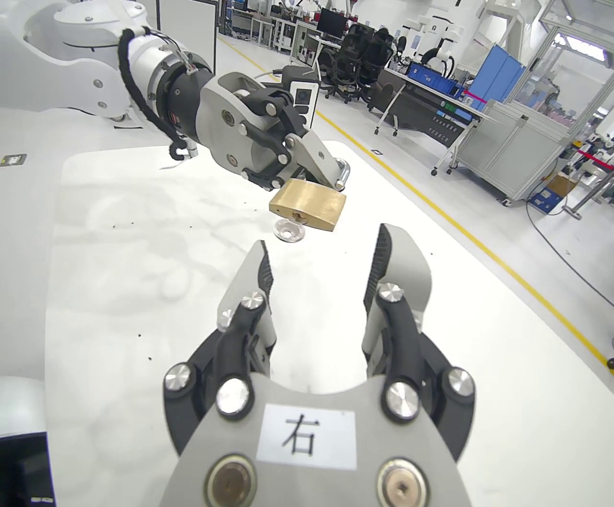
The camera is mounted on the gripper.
How long is the lock physically (meters)?
=> 0.05
I want to know how far the monitor seen at (x=331, y=23) is from the lock seen at (x=314, y=205). Give it in meters.
=> 5.65
